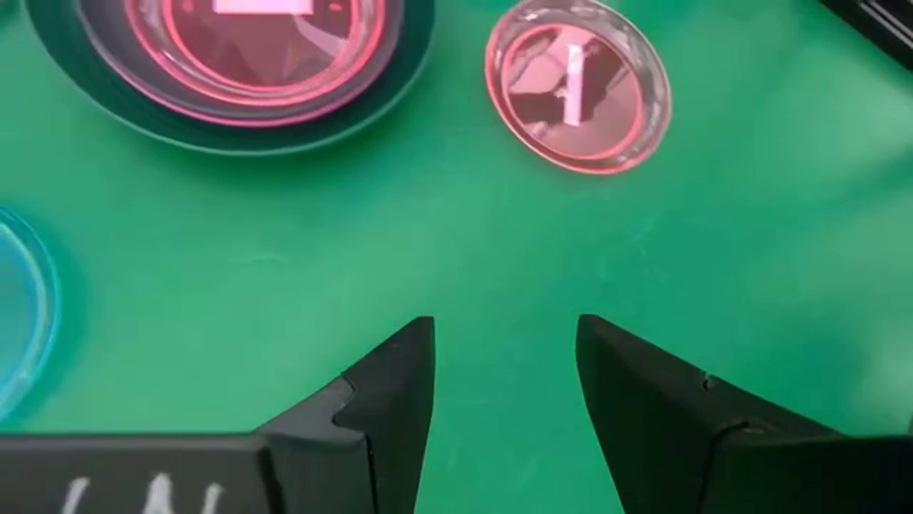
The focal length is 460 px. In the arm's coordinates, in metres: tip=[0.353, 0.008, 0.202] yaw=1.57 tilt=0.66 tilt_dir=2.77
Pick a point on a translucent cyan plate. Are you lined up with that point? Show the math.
Translucent cyan plate: at (30, 287)
Going straight down, the gripper lands at: (392, 369)
Offset right in the image ≈ -0.208 m
Offset up in the image ≈ 0.044 m
Image right, in the arm's axes = (cos(yaw), sin(yaw)) = (cos(1.57), sin(1.57)) = (0.001, 1.000)
Image up, in the arm's axes = (-sin(yaw), cos(yaw)) = (-1.000, 0.001)
Move = offset right × image right + offset up × image up = -0.208 × (0.001, 1.000) + 0.044 × (-1.000, 0.001) = (-0.044, -0.208) m
New position = tip + move = (0.353, 0.008) + (-0.044, -0.208) = (0.309, -0.200) m
Distance to move = √((-0.044)² + (-0.208)²) = 0.213 m
Lined up (within 0.02 m)? 0.213 ≥ 0.02, so no
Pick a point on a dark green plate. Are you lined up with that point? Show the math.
Dark green plate: at (181, 130)
Going straight down, the gripper lands at: (392, 369)
Offset right in the image ≈ -0.133 m
Offset up in the image ≈ 0.135 m
Image right, in the arm's axes = (cos(yaw), sin(yaw)) = (cos(1.57), sin(1.57)) = (0.001, 1.000)
Image up, in the arm's axes = (-sin(yaw), cos(yaw)) = (-1.000, 0.001)
Move = offset right × image right + offset up × image up = -0.133 × (0.001, 1.000) + 0.135 × (-1.000, 0.001) = (-0.135, -0.133) m
New position = tip + move = (0.353, 0.008) + (-0.135, -0.133) = (0.218, -0.125) m
Distance to move = √((-0.135)² + (-0.133)²) = 0.190 m
Lined up (within 0.02 m)? 0.190 ≥ 0.02, so no
